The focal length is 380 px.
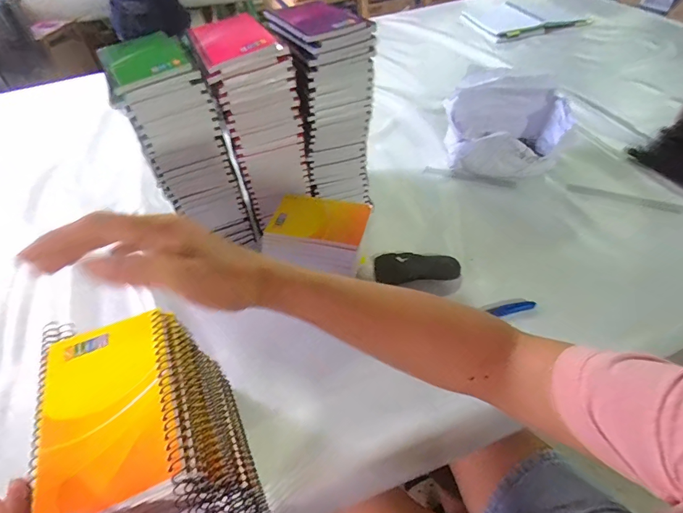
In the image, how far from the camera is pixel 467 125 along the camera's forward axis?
717mm

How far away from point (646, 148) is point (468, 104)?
0.34m

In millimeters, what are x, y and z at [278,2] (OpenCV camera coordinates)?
(-284, -1150, 1742)

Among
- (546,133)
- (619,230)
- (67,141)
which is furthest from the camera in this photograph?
(67,141)

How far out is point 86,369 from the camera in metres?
0.27

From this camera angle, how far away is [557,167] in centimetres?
66.1

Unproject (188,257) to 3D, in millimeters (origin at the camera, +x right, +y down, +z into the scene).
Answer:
(-89, 1, 222)

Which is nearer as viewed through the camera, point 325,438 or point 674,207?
point 325,438

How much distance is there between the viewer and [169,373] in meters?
0.27

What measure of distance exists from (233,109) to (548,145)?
0.54 metres

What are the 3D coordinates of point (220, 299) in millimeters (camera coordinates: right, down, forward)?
(-74, 26, 235)

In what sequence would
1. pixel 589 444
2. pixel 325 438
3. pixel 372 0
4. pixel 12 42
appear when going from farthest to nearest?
1. pixel 372 0
2. pixel 12 42
3. pixel 325 438
4. pixel 589 444

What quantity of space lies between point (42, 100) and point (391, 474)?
115.6cm

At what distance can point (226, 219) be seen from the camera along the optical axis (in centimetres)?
55.8

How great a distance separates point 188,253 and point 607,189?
0.67m

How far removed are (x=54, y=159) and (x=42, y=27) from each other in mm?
1560

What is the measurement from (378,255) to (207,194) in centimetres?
25.0

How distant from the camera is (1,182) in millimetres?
779

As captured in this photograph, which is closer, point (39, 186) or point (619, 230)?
point (619, 230)

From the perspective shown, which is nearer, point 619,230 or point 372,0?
point 619,230

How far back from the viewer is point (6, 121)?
91.8cm

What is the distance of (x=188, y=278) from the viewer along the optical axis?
22.3 cm

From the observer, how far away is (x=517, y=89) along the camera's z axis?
2.129ft
